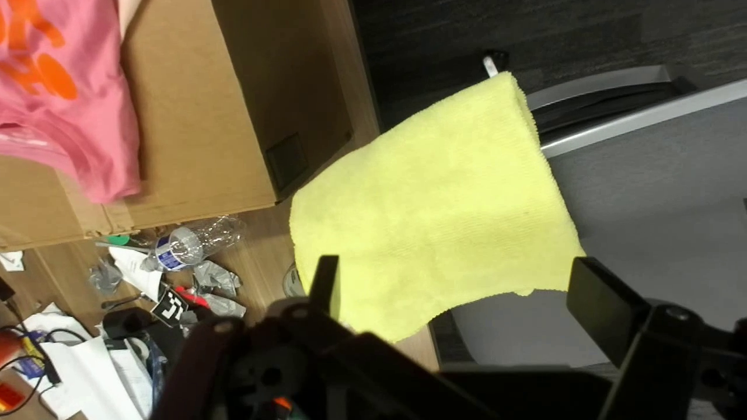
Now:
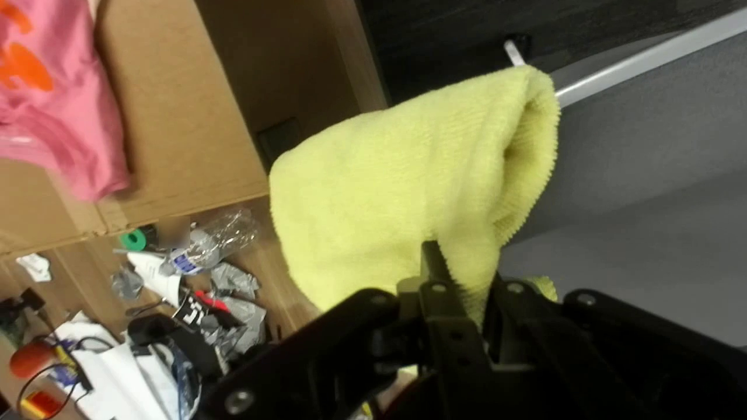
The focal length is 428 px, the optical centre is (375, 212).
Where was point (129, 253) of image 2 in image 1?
[111, 247]
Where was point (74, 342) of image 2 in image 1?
[43, 333]
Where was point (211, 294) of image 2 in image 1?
[192, 290]
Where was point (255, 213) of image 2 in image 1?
[242, 215]
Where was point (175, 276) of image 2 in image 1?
[157, 272]
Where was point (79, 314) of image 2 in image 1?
[51, 305]
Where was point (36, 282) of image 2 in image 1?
[7, 271]
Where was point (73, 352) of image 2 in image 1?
[42, 344]
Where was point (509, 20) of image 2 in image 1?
[488, 36]
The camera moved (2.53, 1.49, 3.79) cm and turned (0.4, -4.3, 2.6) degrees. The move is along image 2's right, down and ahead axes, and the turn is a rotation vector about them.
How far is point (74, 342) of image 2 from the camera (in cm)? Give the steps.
In image 1: (43, 333)
Lens distortion: small
Corrected for the turn = (43, 333) rotated by (-0.4, 4.3, -2.6) degrees = (97, 343)
Parallax in x = 97 - 74 = 23 px
Pixels from centre = 97 - 375 = -278 px
Depth = (focal length × move right - pixels from centre × move ahead) / parallax = (428 × 2.53 - (-278) × 3.79) / 23 = (1082.84 - (-1053.62)) / 23 = 2136.46 / 23 = 92.9 cm
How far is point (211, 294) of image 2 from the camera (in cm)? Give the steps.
In image 1: (192, 290)
Lens distortion: small
Corrected for the turn = (192, 290) rotated by (-0.4, 4.3, -2.6) degrees = (232, 298)
Parallax in x = 232 - 211 = 21 px
Pixels from centre = 232 - 375 = -143 px
Depth = (focal length × move right - pixels from centre × move ahead) / parallax = (428 × 2.53 - (-143) × 3.79) / 21 = (1082.84 - (-541.97)) / 21 = 1624.81 / 21 = 77.4 cm
